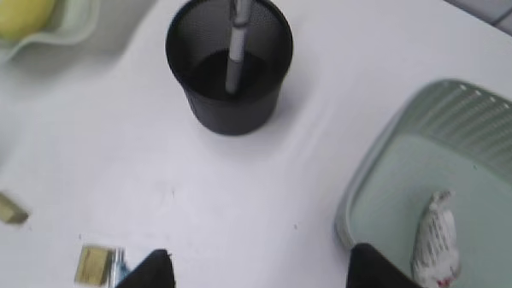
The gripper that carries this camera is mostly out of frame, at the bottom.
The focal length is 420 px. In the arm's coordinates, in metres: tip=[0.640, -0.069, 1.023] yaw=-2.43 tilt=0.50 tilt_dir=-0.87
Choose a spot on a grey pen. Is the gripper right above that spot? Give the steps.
Grey pen: pixel (243, 14)
Spot straight below the gripper: (255, 239)
Offset right in the image ≈ -0.009 m
Offset up in the image ≈ 0.145 m
Image right, in the arm's axes = (cos(yaw), sin(yaw)) = (cos(-2.43), sin(-2.43)) = (-0.757, -0.653)
Image up, in the arm's axes = (-sin(yaw), cos(yaw)) = (0.653, -0.757)
Move = offset right · image right + offset up · image up = -0.009 · (-0.757, -0.653) + 0.145 · (0.653, -0.757) = (0.101, -0.104) m
New position = tip + move = (0.640, -0.069) + (0.101, -0.104) = (0.741, -0.173) m
Distance to move = √(0.101² + (-0.104)²) = 0.145 m
Lined up (within 0.02 m)? 0.145 ≥ 0.02, so no
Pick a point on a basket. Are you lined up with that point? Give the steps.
Basket: pixel (459, 138)
Spot straight below the gripper: (255, 239)
Offset right in the image ≈ 0.170 m
Offset up in the image ≈ 0.084 m
Image right, in the arm's axes = (cos(yaw), sin(yaw)) = (cos(-2.43), sin(-2.43)) = (-0.757, -0.653)
Image up, in the arm's axes = (-sin(yaw), cos(yaw)) = (0.653, -0.757)
Move = offset right · image right + offset up · image up = 0.170 · (-0.757, -0.653) + 0.084 · (0.653, -0.757) = (-0.074, -0.175) m
New position = tip + move = (0.640, -0.069) + (-0.074, -0.175) = (0.566, -0.244) m
Distance to move = √((-0.074)² + (-0.175)²) = 0.190 m
Lined up (within 0.02 m)? 0.190 ≥ 0.02, so no
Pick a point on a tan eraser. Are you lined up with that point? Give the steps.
Tan eraser: pixel (5, 209)
Spot straight below the gripper: (255, 239)
Offset right in the image ≈ -0.193 m
Offset up in the image ≈ 0.026 m
Image right, in the arm's axes = (cos(yaw), sin(yaw)) = (cos(-2.43), sin(-2.43)) = (-0.757, -0.653)
Image up, in the arm's axes = (-sin(yaw), cos(yaw)) = (0.653, -0.757)
Move = offset right · image right + offset up · image up = -0.193 · (-0.757, -0.653) + 0.026 · (0.653, -0.757) = (0.163, 0.106) m
New position = tip + move = (0.640, -0.069) + (0.163, 0.106) = (0.803, 0.037) m
Distance to move = √(0.163² + 0.106²) = 0.194 m
Lined up (within 0.02 m)? 0.194 ≥ 0.02, so no
